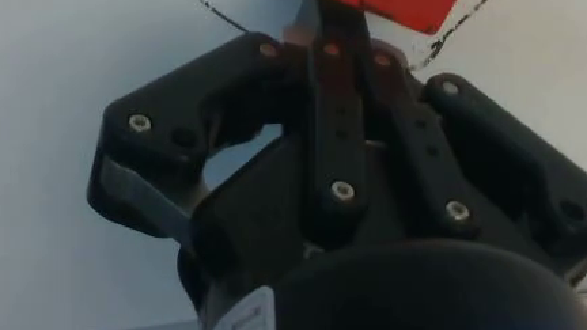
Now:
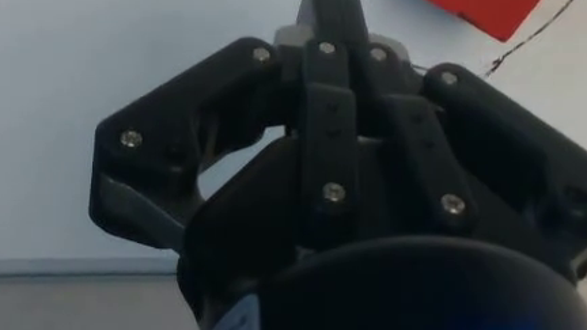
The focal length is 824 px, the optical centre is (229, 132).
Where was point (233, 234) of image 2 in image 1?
moved
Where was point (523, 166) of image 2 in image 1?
moved
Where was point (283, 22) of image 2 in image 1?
[133, 31]
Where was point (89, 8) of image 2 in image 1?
out of view
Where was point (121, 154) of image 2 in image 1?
moved
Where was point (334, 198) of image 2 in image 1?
moved
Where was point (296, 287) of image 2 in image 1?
on the gripper
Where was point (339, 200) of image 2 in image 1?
moved
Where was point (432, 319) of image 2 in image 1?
on the gripper
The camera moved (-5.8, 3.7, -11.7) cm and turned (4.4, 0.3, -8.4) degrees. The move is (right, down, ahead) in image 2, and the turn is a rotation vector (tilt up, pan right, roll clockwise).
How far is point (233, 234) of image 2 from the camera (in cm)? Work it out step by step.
Same point in image 1: it moved, so can't triangulate
Depth by eye: about 13.7 cm
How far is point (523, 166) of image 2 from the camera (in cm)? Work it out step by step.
Same point in image 1: it moved, so can't triangulate
Depth by eye: about 16.7 cm
